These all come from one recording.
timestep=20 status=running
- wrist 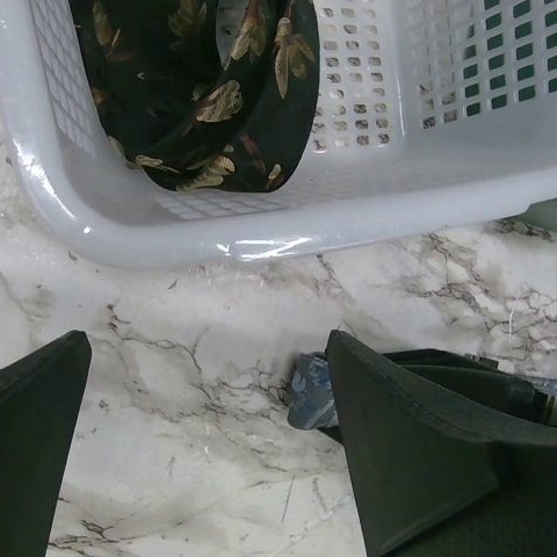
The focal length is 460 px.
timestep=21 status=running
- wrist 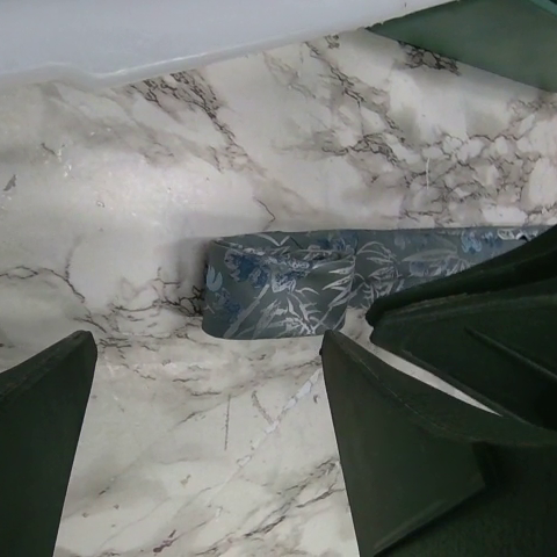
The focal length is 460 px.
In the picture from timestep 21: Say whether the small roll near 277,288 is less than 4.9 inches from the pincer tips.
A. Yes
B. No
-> A
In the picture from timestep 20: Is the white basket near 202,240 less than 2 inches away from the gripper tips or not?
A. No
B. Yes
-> B
